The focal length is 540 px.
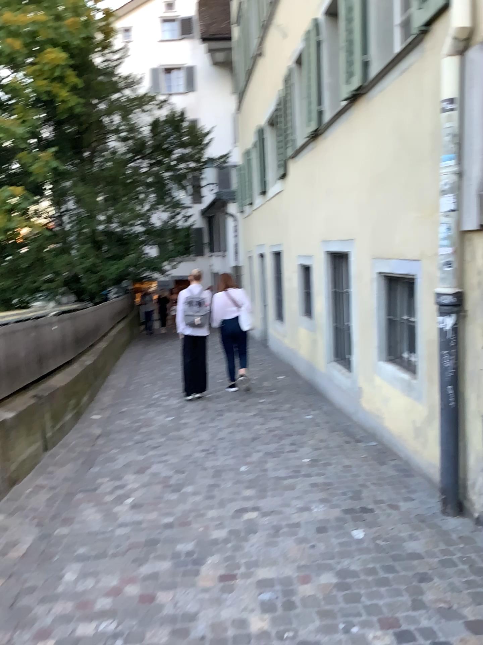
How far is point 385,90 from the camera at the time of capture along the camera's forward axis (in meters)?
4.23

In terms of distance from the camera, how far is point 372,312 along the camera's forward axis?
4816 millimetres

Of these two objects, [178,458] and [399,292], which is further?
[178,458]

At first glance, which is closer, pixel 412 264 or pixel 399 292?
pixel 412 264

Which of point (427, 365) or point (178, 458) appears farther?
point (178, 458)

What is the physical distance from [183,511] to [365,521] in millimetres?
1199

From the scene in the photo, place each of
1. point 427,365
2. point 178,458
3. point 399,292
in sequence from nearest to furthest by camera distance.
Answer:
point 427,365, point 399,292, point 178,458

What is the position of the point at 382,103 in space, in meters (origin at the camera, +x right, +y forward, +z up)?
(1.15, 4.32, 1.71)

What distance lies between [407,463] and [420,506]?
2.50ft

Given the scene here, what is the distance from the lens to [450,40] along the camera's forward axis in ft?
9.65

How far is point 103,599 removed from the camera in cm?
266

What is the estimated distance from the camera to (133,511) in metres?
3.67

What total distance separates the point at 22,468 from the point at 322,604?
2.94m

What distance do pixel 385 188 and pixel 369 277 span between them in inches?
31.9

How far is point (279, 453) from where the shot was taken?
15.3ft

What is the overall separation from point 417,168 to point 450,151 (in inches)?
23.6

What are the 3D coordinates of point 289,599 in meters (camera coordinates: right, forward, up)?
(0.23, 2.52, -1.33)

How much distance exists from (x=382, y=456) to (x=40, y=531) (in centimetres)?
264

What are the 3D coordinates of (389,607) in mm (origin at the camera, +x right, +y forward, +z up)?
(674, 2412, -1313)

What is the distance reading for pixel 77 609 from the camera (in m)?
2.59

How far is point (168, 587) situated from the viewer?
2.72 metres

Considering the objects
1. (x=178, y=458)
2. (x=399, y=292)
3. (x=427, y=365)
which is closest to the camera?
(x=427, y=365)

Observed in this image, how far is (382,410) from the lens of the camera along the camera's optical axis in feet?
15.4
